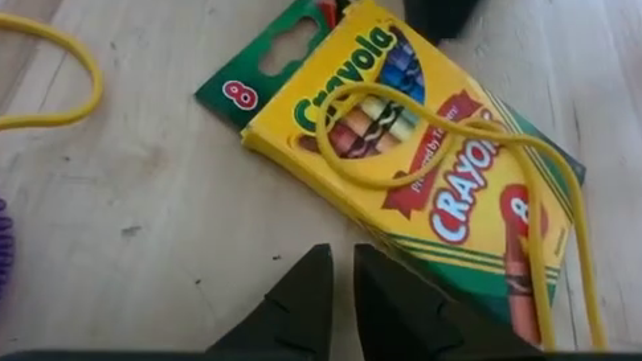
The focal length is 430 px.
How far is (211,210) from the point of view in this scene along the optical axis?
0.345ft

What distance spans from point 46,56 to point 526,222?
0.138 meters

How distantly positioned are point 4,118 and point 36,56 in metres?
0.023

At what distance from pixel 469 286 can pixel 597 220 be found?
0.076 m

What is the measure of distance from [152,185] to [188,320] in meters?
0.033

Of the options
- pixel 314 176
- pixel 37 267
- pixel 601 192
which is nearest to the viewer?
pixel 37 267

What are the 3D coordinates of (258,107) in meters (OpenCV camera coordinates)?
(-0.017, -0.020, 0.119)

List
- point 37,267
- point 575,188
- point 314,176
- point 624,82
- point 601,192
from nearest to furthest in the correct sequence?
point 37,267 → point 314,176 → point 575,188 → point 601,192 → point 624,82

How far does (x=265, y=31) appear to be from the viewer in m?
0.132

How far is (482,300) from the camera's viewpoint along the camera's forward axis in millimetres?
113

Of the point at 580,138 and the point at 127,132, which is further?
the point at 580,138

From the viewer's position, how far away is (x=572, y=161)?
0.537 feet

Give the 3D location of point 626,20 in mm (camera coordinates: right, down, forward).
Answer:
(156, -82, 225)

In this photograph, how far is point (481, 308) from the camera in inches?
4.46

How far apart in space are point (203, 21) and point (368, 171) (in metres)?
0.066

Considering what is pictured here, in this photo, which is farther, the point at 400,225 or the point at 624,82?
the point at 624,82

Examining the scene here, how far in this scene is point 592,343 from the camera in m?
0.133

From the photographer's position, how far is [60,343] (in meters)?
0.083

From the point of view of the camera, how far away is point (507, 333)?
0.211 feet

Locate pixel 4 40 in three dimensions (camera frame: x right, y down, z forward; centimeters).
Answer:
(-7.8, -3.5, 10.2)

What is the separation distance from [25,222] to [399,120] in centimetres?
9.6

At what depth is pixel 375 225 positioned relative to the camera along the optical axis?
110mm

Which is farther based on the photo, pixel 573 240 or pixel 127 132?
pixel 573 240
